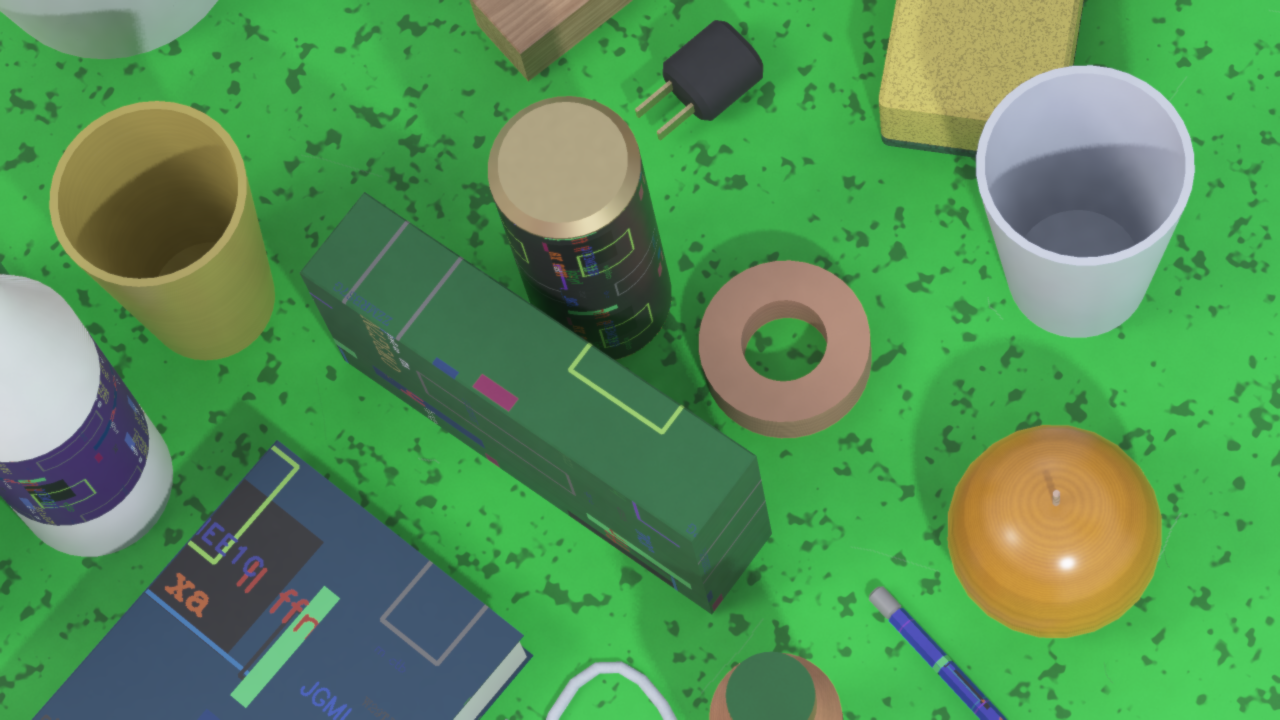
Q1. what is distance of the plug seen at 707,74 to the camera
A) 1035 cm B) 262 cm C) 132 cm D) 521 cm
A1. C

Q2. So how far is the can seen at 582,222 from the plug seen at 707,74?
A) 7 cm B) 32 cm C) 15 cm
A2. C

Q3. Compute the depth of the box seen at 540,402 in camera coordinates.
A) 199 cm B) 120 cm
A3. B

